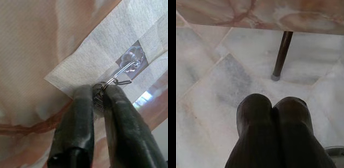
What is the distance between the camera and the point at <341, 23>?
[1] 11.9 cm
[2] 6.8 cm
[3] 20.8 cm
[4] 36.2 cm
4
Tell me the distance from the viewpoint to the point at <201, 42>.
[1] 68.5 cm
[2] 101.4 cm
1
Taking depth into account, what's the distance between the point at <302, 54> and the point at <313, 24>?
[1] 28.8 cm
[2] 16.7 cm
1
